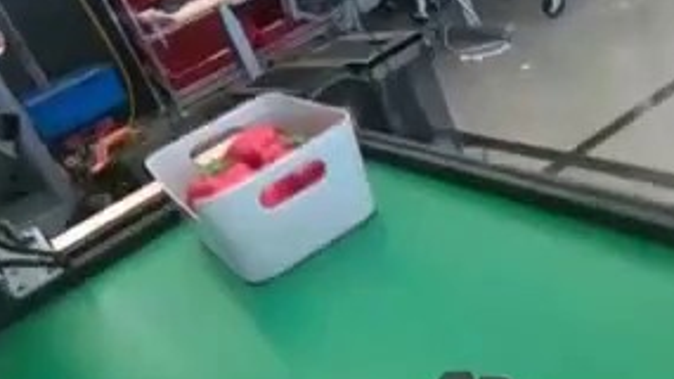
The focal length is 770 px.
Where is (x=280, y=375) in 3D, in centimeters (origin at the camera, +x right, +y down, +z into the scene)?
(-3.4, 11.5, 47.2)

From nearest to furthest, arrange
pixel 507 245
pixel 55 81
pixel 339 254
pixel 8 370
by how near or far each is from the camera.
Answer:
pixel 507 245, pixel 339 254, pixel 8 370, pixel 55 81

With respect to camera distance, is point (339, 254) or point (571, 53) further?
point (571, 53)

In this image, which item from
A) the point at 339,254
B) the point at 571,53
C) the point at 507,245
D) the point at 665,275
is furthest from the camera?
the point at 571,53

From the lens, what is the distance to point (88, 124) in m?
4.28

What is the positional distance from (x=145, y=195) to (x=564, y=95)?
2302 mm

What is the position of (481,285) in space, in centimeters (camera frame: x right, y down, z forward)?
(9.1, 6.0, 47.1)

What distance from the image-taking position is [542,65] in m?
3.29

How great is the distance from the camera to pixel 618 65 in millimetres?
2958

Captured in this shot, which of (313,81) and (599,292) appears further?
(313,81)

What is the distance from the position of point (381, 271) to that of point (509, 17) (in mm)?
3755

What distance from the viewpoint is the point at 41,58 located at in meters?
4.22

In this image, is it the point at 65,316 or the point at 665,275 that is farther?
the point at 65,316

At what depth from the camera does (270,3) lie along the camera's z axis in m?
3.74

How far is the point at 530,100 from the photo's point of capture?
301.1cm

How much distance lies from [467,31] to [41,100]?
7.268 ft

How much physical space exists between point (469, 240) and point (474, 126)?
8.266 ft

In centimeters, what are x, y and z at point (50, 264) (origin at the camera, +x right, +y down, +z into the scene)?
(-27.1, 7.3, 75.9)

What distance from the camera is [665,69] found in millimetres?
2744

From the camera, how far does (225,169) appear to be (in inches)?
26.74

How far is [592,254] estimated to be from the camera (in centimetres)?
45.2

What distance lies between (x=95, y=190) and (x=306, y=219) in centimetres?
176.1

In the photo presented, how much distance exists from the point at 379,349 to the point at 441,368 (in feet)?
0.17
